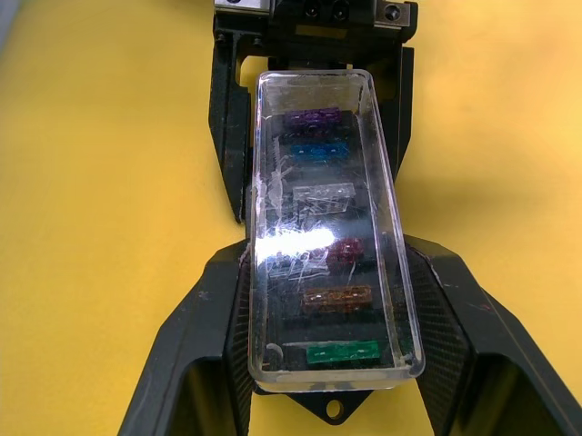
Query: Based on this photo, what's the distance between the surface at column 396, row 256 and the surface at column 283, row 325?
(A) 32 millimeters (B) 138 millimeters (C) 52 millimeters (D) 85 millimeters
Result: (A) 32 millimeters
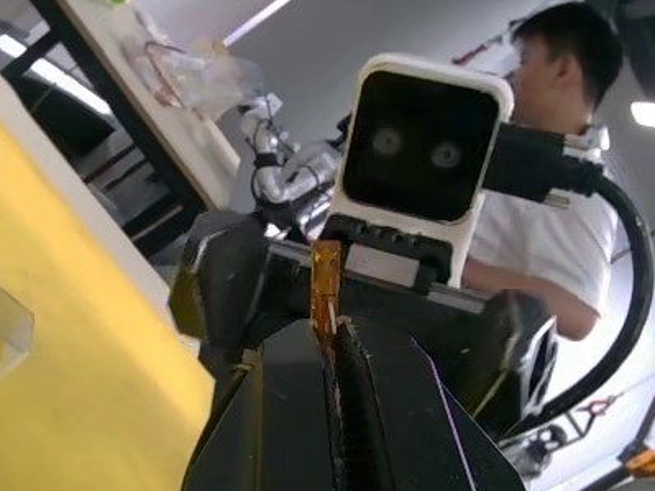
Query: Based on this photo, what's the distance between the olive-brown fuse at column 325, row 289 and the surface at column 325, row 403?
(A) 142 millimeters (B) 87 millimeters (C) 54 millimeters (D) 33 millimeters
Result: (D) 33 millimeters
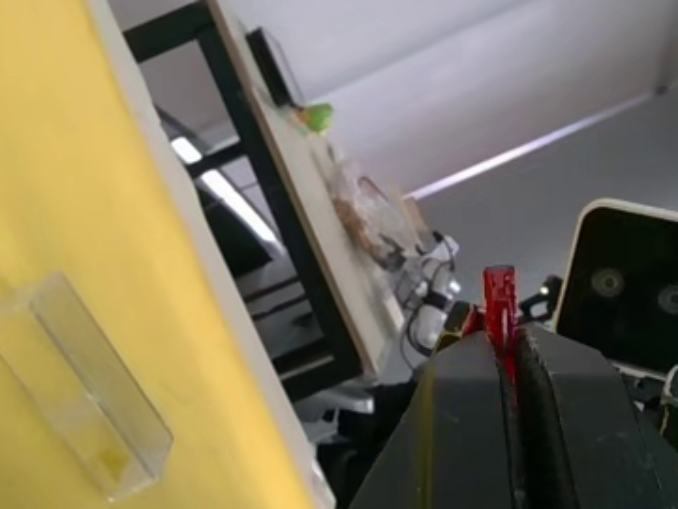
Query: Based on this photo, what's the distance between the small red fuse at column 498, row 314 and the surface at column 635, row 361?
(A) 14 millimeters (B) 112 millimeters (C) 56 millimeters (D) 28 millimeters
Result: (B) 112 millimeters
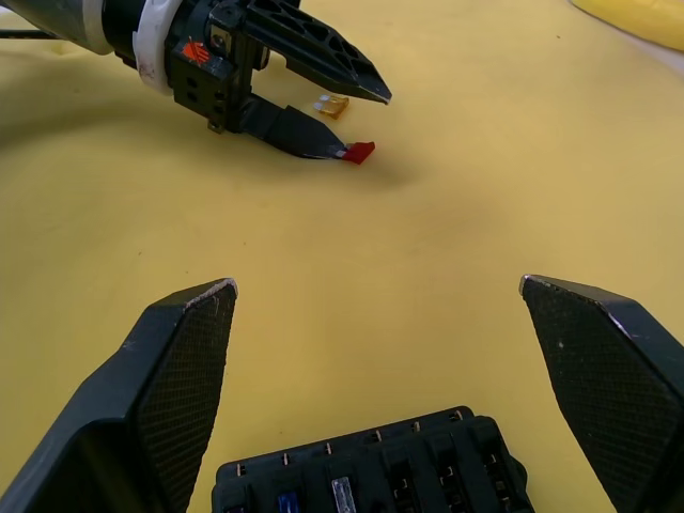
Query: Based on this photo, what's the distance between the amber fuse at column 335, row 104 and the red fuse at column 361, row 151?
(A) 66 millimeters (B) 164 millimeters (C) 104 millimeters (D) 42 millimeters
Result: (D) 42 millimeters
